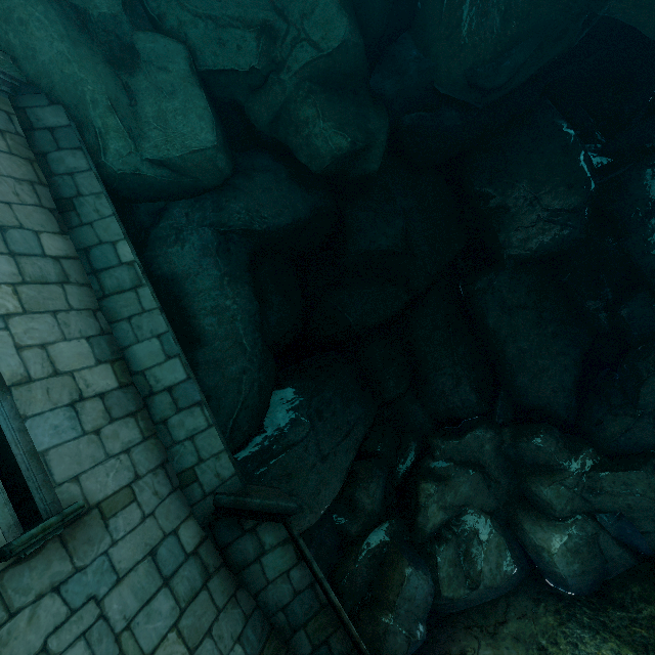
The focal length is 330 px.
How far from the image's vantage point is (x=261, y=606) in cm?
387

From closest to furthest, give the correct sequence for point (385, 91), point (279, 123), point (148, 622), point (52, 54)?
point (148, 622)
point (52, 54)
point (279, 123)
point (385, 91)

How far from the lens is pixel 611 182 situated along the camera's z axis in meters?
9.71

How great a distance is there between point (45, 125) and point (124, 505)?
4692 mm

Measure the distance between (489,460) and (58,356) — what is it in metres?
11.8

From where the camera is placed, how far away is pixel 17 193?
12.0 ft

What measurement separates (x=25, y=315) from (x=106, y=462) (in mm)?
1646

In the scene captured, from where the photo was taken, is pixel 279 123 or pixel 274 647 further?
pixel 279 123

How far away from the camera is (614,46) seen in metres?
8.78

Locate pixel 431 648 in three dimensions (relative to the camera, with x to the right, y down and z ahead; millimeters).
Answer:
(2946, 9100, 9289)

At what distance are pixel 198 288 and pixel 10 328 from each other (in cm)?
258

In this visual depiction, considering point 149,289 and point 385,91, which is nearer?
point 149,289

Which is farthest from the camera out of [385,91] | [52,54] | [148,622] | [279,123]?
[385,91]

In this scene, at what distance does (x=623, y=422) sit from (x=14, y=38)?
15.1 metres

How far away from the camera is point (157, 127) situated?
453 centimetres

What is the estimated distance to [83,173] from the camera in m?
4.20

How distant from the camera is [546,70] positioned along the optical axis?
331 inches

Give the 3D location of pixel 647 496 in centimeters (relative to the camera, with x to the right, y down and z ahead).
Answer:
(848, 449, 869)

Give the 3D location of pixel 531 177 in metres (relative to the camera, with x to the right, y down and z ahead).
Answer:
(6.37, -4.68, 10.22)

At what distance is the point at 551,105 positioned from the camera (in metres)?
10.3

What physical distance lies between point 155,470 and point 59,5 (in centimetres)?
591

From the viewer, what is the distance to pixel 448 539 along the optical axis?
10211mm

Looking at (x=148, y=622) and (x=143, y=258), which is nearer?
(x=148, y=622)
